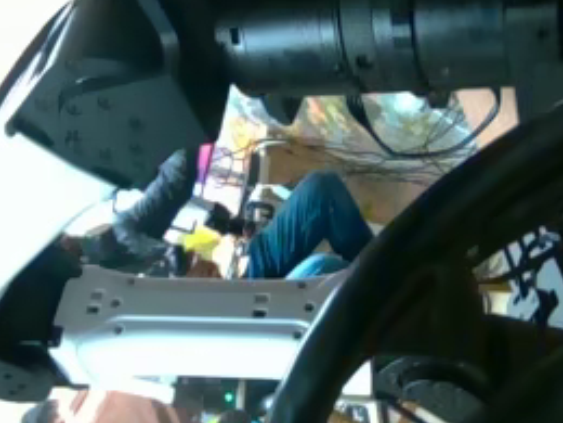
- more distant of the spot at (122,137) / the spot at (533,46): The spot at (122,137).
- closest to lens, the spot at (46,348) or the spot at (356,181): The spot at (46,348).
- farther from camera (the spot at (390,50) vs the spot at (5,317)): The spot at (5,317).
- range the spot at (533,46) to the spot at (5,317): 33.8 cm.
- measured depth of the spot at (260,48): 23.5 cm.
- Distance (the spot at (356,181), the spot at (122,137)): 238.2 cm.
